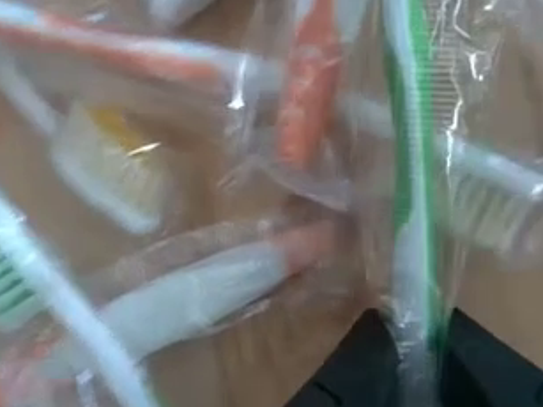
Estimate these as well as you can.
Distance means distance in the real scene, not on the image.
What is the Euclidean distance between point (82, 138) and point (402, 52)? Roughly is fine.
About 7 cm.
Give me the depth of point (386, 158). Roughly is fine.
About 10 cm.
Next, the distance between point (23, 257) and the green toothbrush at (404, 142). Roughly is fine.
About 8 cm.
